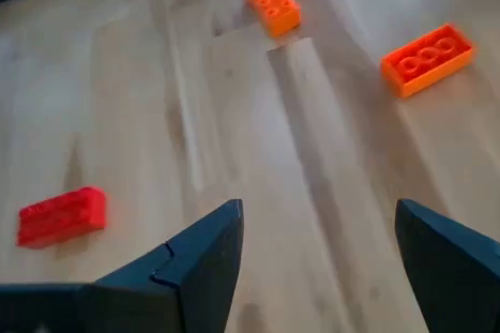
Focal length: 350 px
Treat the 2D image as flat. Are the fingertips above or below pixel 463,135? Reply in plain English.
The fingertips appear below pixel 463,135 in the 2D image.
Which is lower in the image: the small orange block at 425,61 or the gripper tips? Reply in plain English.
The gripper tips are lower in the image.
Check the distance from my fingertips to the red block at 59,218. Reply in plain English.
Distance from the claw tips to the red block at 59,218 is estimated at 24.6 cm.
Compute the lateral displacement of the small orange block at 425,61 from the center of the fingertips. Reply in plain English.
The lateral move that lines the hand up with the small orange block at 425,61 is 9.2 cm right.
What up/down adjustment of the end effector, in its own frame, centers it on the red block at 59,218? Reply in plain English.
The up/down move of the end effector in its own frame that lines it up with the red block at 59,218 is 8.4 cm down.
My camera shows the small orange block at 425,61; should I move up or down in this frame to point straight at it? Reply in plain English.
To aim directly at the small orange block at 425,61, the end effector must shift, in its own camera frame, up.
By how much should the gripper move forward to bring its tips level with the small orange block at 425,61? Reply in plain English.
Along the gripper's pointing direction, the small orange block at 425,61 lies ahead of the fingertips by 17.9 cm.
